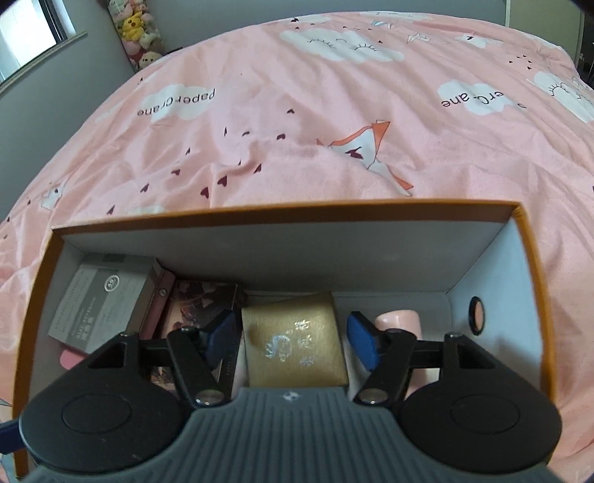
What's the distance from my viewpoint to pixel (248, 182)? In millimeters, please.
266 mm.

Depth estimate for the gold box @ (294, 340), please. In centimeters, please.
15.8 cm.

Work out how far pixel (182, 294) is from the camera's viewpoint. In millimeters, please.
195 mm.

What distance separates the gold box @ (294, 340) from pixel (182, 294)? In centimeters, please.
9.4 cm.

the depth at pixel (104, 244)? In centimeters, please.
16.6 cm.

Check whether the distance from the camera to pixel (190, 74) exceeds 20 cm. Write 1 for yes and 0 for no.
1

